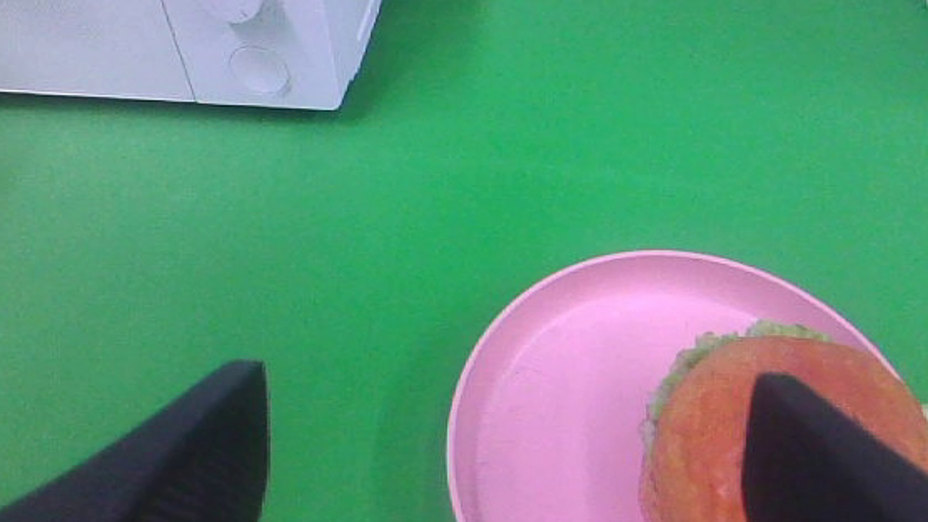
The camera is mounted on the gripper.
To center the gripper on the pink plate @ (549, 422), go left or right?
right
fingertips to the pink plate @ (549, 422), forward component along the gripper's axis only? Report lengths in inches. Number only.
8.2
